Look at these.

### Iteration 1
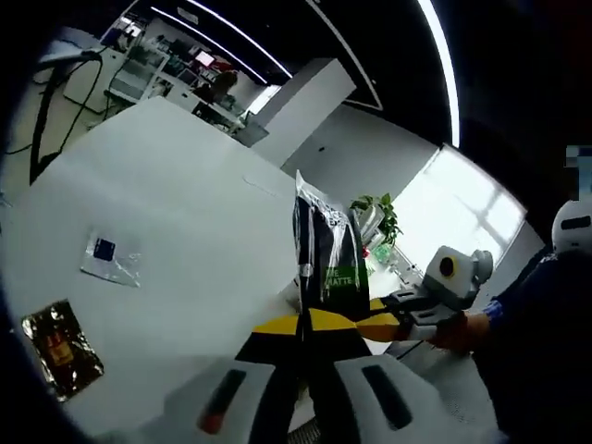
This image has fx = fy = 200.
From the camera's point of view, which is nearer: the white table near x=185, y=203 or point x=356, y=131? white table near x=185, y=203
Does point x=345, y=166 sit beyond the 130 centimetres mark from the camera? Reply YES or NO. YES
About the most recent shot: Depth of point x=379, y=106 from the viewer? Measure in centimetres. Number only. 310
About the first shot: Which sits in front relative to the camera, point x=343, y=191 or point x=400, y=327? point x=400, y=327

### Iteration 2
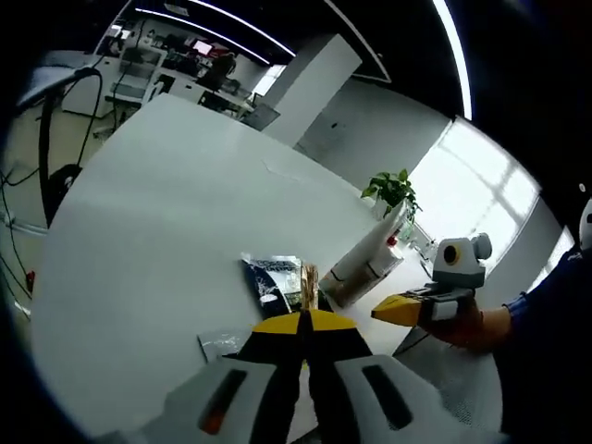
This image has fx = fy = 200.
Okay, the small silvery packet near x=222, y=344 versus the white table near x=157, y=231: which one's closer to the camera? small silvery packet

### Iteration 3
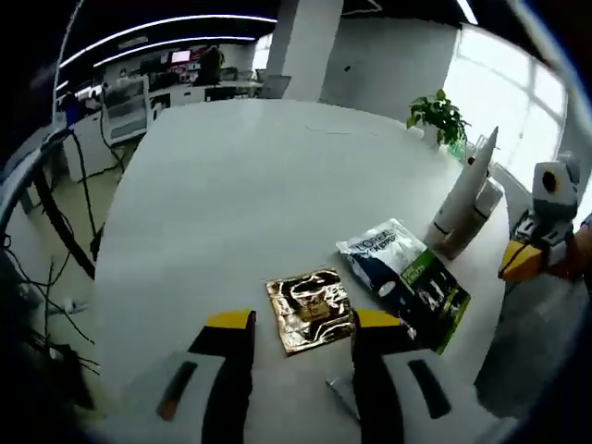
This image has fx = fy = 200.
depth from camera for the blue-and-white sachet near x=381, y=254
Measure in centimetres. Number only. 19
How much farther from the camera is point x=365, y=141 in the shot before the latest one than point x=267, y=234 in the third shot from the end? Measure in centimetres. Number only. 256

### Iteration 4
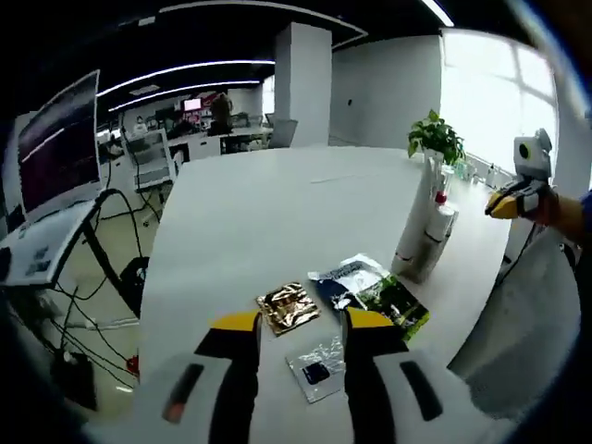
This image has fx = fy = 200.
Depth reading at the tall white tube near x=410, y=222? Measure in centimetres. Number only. 24
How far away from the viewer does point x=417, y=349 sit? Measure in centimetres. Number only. 17
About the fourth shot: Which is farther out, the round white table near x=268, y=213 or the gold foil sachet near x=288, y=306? round white table

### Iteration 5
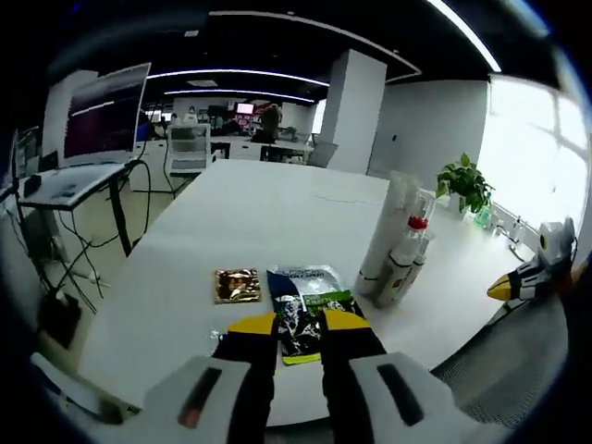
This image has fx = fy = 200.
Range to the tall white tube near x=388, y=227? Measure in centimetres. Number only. 22
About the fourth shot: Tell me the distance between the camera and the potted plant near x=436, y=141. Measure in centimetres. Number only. 86
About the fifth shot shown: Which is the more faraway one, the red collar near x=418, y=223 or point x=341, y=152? point x=341, y=152

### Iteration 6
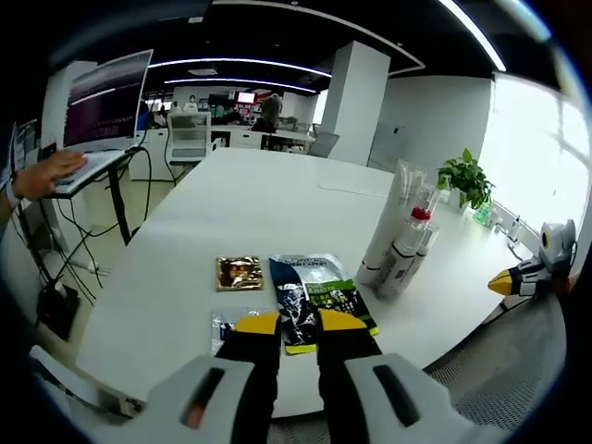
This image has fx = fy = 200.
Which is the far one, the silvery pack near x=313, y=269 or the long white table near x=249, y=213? long white table
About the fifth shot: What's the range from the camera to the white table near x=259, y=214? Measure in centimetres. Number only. 47
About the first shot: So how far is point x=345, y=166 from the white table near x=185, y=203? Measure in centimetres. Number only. 327
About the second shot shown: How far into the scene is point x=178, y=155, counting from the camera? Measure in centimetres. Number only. 33
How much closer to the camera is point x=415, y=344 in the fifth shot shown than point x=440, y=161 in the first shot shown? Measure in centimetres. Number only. 217
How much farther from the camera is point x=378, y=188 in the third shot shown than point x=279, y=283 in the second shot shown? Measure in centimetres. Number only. 7
